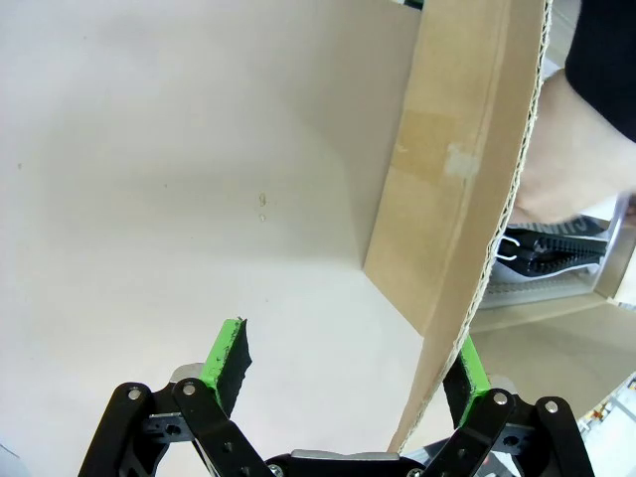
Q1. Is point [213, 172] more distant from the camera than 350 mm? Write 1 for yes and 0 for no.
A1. 0

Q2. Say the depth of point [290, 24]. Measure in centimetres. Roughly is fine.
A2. Around 22 cm.

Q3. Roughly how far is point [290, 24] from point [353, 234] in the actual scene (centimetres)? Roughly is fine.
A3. Estimated: 18 cm.

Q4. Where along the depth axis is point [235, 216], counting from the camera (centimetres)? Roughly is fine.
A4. Around 27 cm.

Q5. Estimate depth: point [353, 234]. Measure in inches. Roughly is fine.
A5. Approximately 12 in.

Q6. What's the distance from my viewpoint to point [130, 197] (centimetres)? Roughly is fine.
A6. Point [130, 197] sits about 24 cm away.

